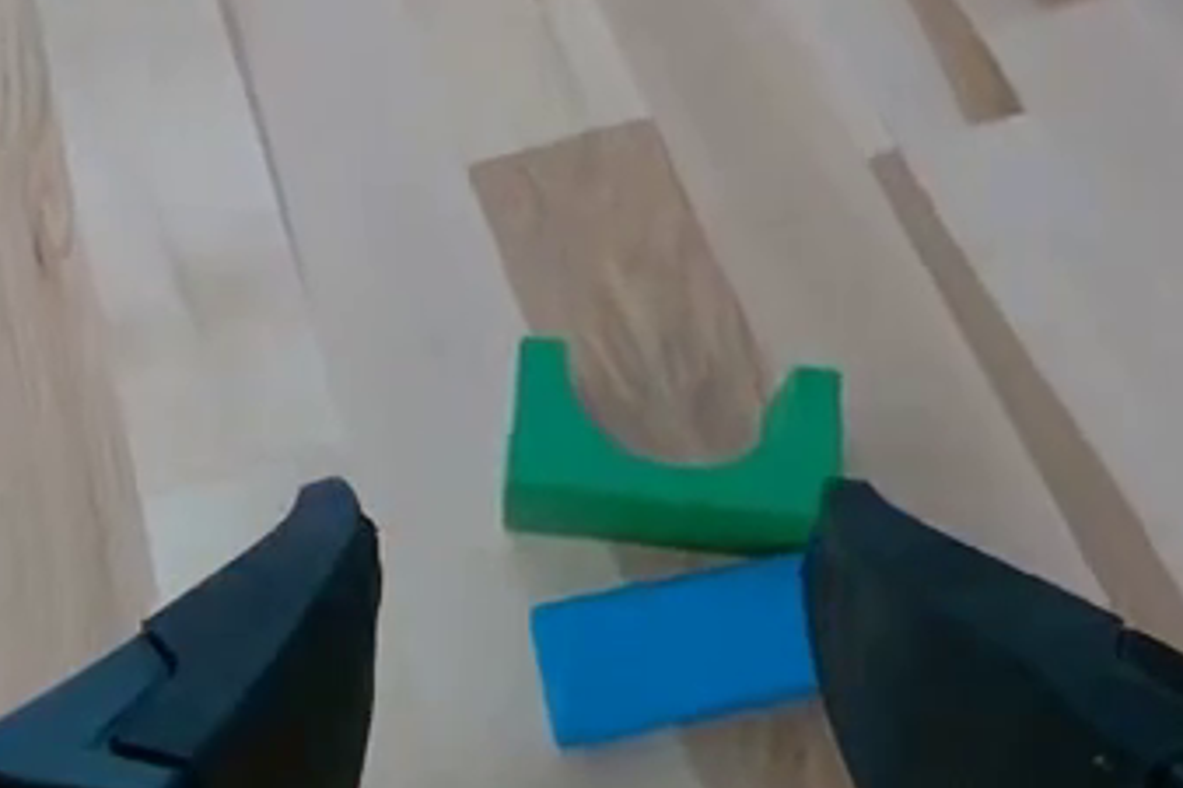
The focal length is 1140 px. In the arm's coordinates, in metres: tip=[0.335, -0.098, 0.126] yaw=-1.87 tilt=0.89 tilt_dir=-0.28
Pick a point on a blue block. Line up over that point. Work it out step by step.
Blue block: pixel (663, 653)
Spot straight below the gripper: (553, 770)
Gap right in the image ≈ 0.020 m
Gap up in the image ≈ 0.017 m
Image right, in the arm's axes = (cos(yaw), sin(yaw)) = (cos(-1.87), sin(-1.87)) = (-0.295, -0.956)
Image up, in the arm's axes = (-sin(yaw), cos(yaw)) = (0.956, -0.295)
Move = gap right · image right + gap up · image up = 0.020 · (-0.295, -0.956) + 0.017 · (0.956, -0.295) = (0.010, -0.024) m
Target = tip + move = (0.335, -0.098) + (0.010, -0.024) = (0.345, -0.122) m
Length of the move = √(0.010² + (-0.024)²) = 0.026 m
Lined up to begin with (within 0.02 m)? 0.026 ≥ 0.02, so no
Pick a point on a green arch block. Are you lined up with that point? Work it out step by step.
Green arch block: pixel (670, 502)
Spot straight below the gripper: (553, 770)
Gap right in the image ≈ 0.020 m
Gap up in the image ≈ 0.039 m
Image right, in the arm's axes = (cos(yaw), sin(yaw)) = (cos(-1.87), sin(-1.87)) = (-0.295, -0.956)
Image up, in the arm's axes = (-sin(yaw), cos(yaw)) = (0.956, -0.295)
Move = gap right · image right + gap up · image up = 0.020 · (-0.295, -0.956) + 0.039 · (0.956, -0.295) = (0.031, -0.031) m
Target = tip + move = (0.335, -0.098) + (0.031, -0.031) = (0.366, -0.129) m
Length of the move = √(0.031² + (-0.031)²) = 0.044 m
Lined up (within 0.02 m)? 0.044 ≥ 0.02, so no
